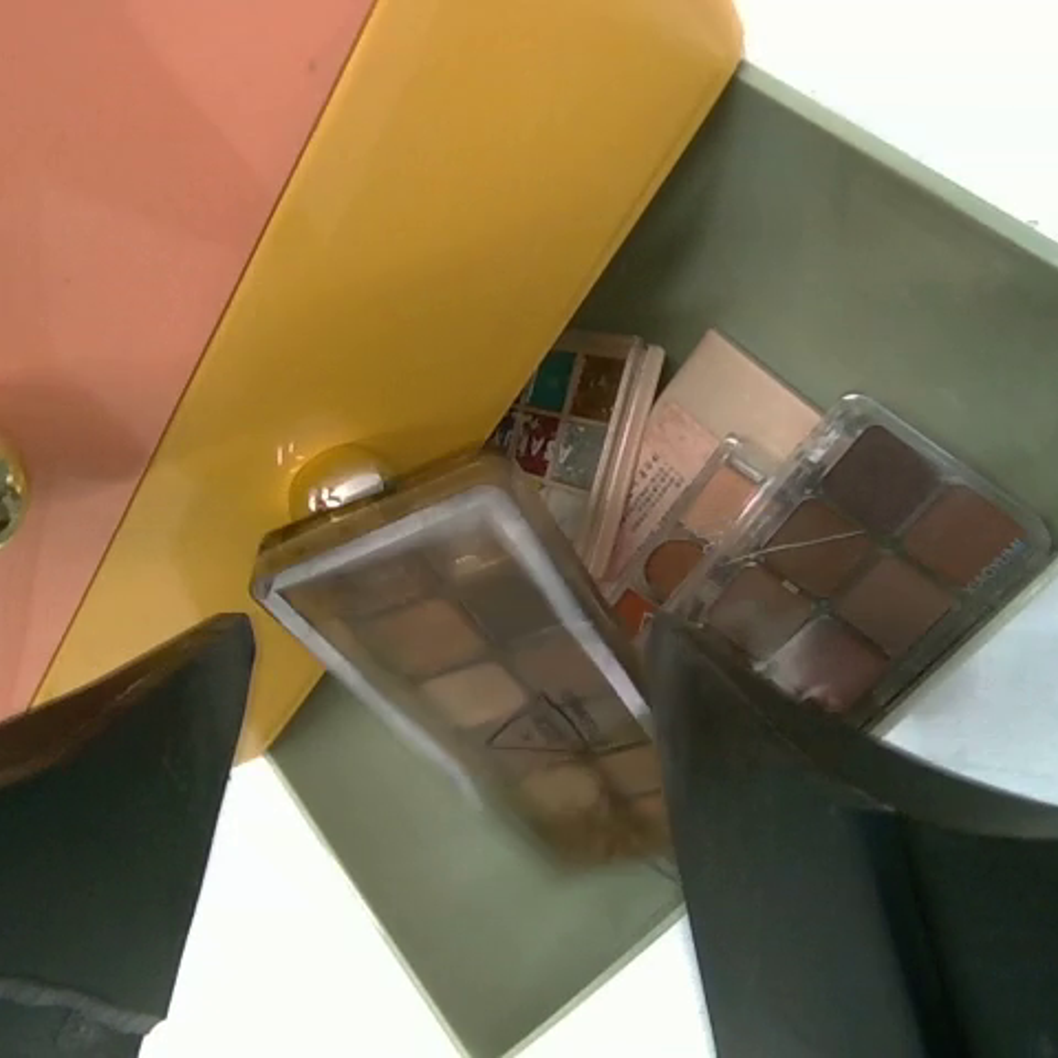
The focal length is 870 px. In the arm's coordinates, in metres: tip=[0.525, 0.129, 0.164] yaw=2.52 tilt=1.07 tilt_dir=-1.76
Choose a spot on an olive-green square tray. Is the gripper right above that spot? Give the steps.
Olive-green square tray: pixel (838, 243)
Going straight down, the gripper lands at: (486, 635)
Offset right in the image ~ 0.046 m
Offset up in the image ~ 0.081 m
Image right, in the arm's axes = (cos(yaw), sin(yaw)) = (cos(2.52), sin(2.52)) = (-0.813, 0.582)
Image up, in the arm's axes = (-sin(yaw), cos(yaw)) = (-0.582, -0.813)
Move = offset right * image right + offset up * image up = 0.046 * (-0.813, 0.582) + 0.081 * (-0.582, -0.813) = (-0.085, -0.039) m
Target = tip + move = (0.525, 0.129) + (-0.085, -0.039) = (0.440, 0.090) m
Length of the move = sqrt((-0.085)**2 + (-0.039)**2) = 0.094 m
Lined up (within 0.02 m)? 0.094 >= 0.02, so no
